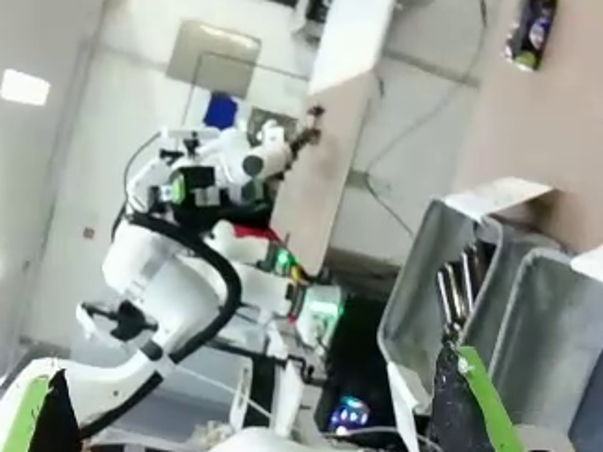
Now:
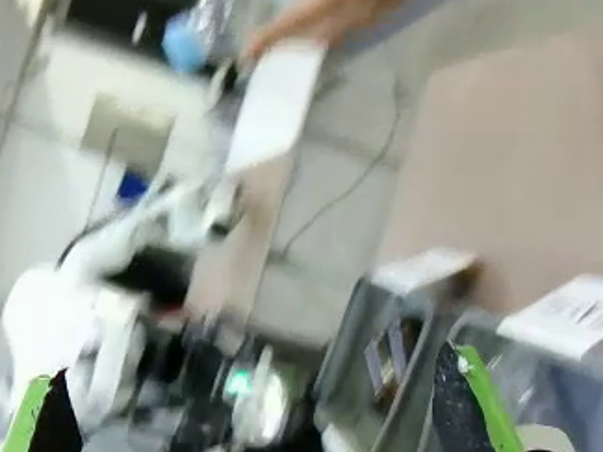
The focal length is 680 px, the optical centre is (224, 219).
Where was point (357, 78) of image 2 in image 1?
[440, 0]
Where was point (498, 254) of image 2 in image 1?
[578, 182]
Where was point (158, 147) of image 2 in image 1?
[246, 70]
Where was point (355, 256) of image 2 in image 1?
[439, 177]
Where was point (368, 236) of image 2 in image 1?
[455, 162]
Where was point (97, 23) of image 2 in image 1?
out of view
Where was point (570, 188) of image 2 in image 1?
out of view
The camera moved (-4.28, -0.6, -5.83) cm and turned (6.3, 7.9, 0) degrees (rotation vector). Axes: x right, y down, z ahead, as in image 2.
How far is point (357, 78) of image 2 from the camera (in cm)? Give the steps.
In image 1: (440, 0)
Lens distortion: too large to triangulate
Estimated depth ≈ 346.1 cm
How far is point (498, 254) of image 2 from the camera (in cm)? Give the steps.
In image 1: (578, 182)
Lens distortion: too large to triangulate
Estimated depth ≈ 78.4 cm
